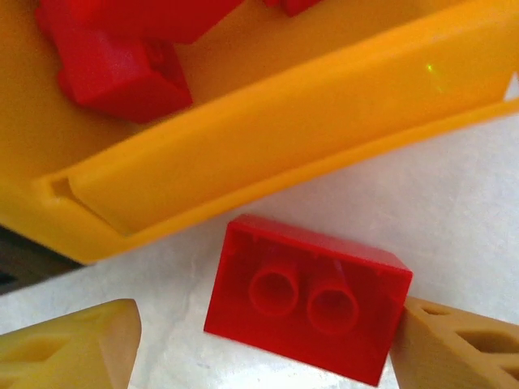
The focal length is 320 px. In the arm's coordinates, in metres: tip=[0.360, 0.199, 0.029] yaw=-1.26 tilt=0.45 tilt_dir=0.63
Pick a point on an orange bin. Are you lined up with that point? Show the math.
Orange bin: at (268, 146)
Going straight down, the gripper lands at: (260, 315)
Error right in the picture ≈ 0.006 m
Error up in the picture ≈ 0.046 m
Picture right, in the arm's axes = (cos(yaw), sin(yaw)) = (cos(-1.26), sin(-1.26)) = (0.306, -0.952)
Picture up, in the arm's axes = (-sin(yaw), cos(yaw)) = (0.952, 0.306)
Move = error right × picture right + error up × picture up = 0.006 × (0.306, -0.952) + 0.046 × (0.952, 0.306) = (0.046, 0.008) m
Target = tip + move = (0.360, 0.199) + (0.046, 0.008) = (0.406, 0.207) m
Distance to move = √(0.046² + 0.008²) = 0.047 m
Lined up (within 0.02 m)? 0.047 ≥ 0.02, so no
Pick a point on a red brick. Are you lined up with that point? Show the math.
Red brick: at (307, 296)
Going straight down, the gripper lands at: (260, 315)
Error right in the picture ≈ 0.014 m
Error up in the picture ≈ 0.008 m
Picture right, in the arm's axes = (cos(yaw), sin(yaw)) = (cos(-1.26), sin(-1.26)) = (0.306, -0.952)
Picture up, in the arm's axes = (-sin(yaw), cos(yaw)) = (0.952, 0.306)
Move = error right × picture right + error up × picture up = 0.014 × (0.306, -0.952) + 0.008 × (0.952, 0.306) = (0.012, -0.011) m
Target = tip + move = (0.360, 0.199) + (0.012, -0.011) = (0.372, 0.188) m
Distance to move = √(0.012² + (-0.011)²) = 0.016 m
Lined up (within 0.02 m)? 0.016 < 0.02, so yes
